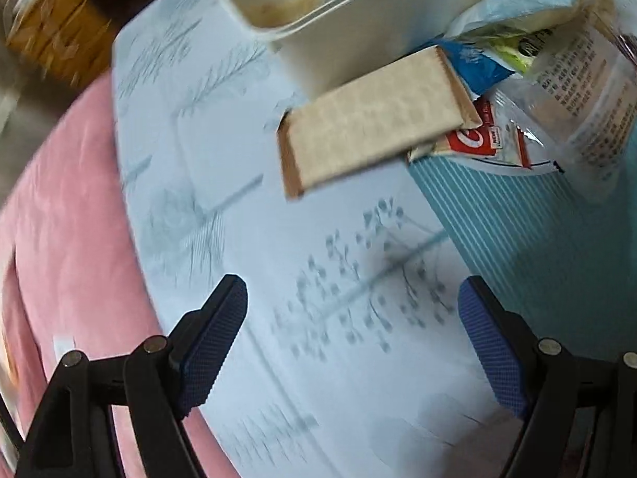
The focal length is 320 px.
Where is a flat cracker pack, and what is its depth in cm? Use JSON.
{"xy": [376, 118], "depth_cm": 19.5}
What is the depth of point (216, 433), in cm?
18.1
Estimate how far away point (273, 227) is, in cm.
21.6
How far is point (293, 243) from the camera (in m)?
0.209
